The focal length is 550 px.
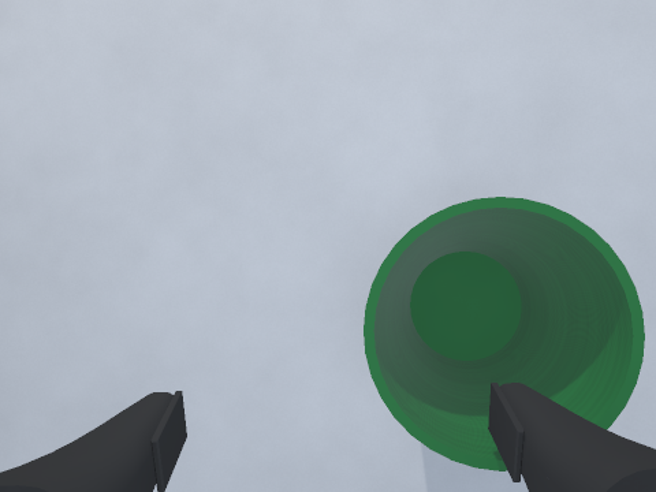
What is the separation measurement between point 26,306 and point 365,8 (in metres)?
0.211

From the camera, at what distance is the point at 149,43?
10.18 inches

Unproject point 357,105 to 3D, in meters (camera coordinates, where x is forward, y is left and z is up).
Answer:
(0.245, -0.013, 0.063)

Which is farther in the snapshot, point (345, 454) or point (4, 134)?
point (4, 134)

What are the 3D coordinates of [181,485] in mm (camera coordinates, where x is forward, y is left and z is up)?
(253, 67, -110)

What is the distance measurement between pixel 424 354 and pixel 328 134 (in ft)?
0.344

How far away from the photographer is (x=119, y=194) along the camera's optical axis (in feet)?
0.850

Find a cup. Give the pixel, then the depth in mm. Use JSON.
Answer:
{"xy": [500, 321], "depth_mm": 231}

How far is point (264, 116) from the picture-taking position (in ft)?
0.822

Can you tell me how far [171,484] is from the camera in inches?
9.97

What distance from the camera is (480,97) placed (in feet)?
0.780

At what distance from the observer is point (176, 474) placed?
25.3cm

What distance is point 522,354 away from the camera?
21.1 centimetres

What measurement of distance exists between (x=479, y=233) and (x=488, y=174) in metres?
0.057

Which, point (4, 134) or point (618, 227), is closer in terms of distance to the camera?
point (618, 227)

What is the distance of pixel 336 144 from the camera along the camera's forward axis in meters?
0.246

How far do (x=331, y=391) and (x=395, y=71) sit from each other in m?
0.145
